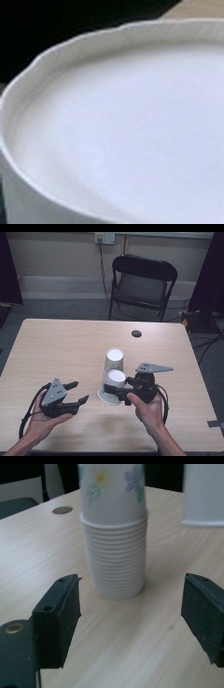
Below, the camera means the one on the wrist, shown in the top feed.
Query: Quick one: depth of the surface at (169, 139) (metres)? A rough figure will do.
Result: Estimated at 0.07 metres.
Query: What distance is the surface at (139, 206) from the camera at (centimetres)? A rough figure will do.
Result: The camera is 6 centimetres from the surface at (139, 206).
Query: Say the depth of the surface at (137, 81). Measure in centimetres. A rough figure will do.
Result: It's about 8 centimetres away.
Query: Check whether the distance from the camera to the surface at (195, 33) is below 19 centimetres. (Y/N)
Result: Y
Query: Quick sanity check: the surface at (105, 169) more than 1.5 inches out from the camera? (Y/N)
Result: Y
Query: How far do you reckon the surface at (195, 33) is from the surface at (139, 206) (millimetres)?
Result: Best guess: 40 millimetres.
